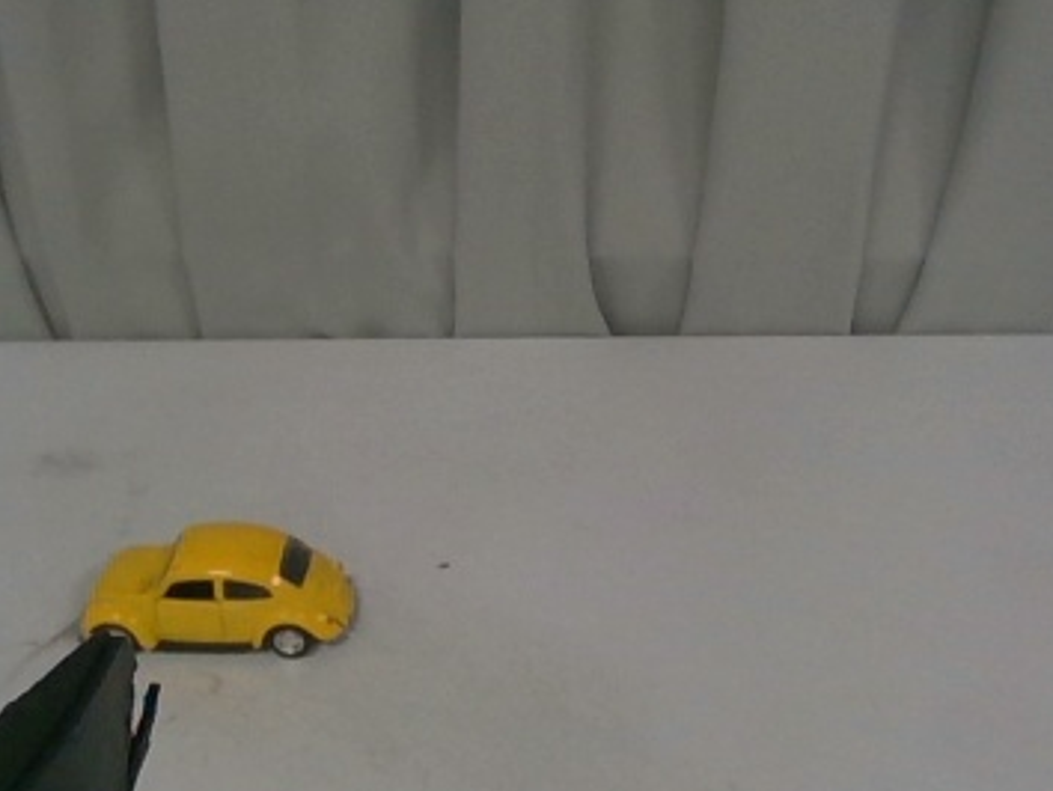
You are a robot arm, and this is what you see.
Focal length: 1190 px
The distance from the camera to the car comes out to 43.4 centimeters.
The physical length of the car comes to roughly 10.0 centimeters.
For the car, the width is 4.7 centimeters.
